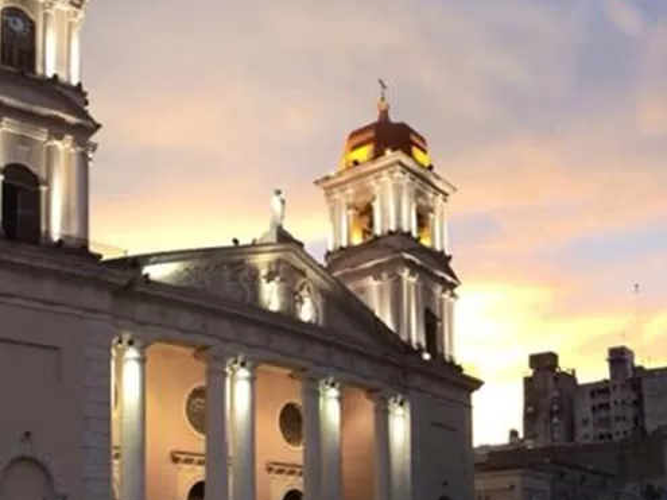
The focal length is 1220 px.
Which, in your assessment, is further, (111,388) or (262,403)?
(262,403)

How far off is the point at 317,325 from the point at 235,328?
5.62m

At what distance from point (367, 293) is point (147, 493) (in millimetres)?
17928

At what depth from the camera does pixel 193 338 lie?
46582 millimetres

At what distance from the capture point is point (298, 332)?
52.2 m

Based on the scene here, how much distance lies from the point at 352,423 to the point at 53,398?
82.4ft

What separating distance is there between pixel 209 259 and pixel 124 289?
5979mm

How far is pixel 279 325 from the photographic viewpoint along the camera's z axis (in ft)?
167

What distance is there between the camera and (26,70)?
41.5 meters

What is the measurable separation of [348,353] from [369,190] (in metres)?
11.8

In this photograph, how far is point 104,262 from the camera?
42.8m

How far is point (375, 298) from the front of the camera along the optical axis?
6321cm

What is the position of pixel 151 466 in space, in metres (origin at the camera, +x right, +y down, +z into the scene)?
(-7.67, 9.18, 51.21)

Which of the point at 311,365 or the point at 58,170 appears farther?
the point at 311,365

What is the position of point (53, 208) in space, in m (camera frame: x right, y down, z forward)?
(-9.52, -1.42, 40.96)

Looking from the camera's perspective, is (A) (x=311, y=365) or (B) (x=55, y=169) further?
(A) (x=311, y=365)

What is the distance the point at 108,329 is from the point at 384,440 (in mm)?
20266

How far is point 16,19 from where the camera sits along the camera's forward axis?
42.2 meters

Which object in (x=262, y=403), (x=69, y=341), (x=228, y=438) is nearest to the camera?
(x=69, y=341)

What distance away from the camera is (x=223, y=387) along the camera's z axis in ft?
156

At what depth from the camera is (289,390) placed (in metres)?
59.6

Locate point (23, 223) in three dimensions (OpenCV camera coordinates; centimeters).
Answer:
(-1041, -91, 4041)

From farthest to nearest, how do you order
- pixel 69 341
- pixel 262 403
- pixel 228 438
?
1. pixel 262 403
2. pixel 228 438
3. pixel 69 341
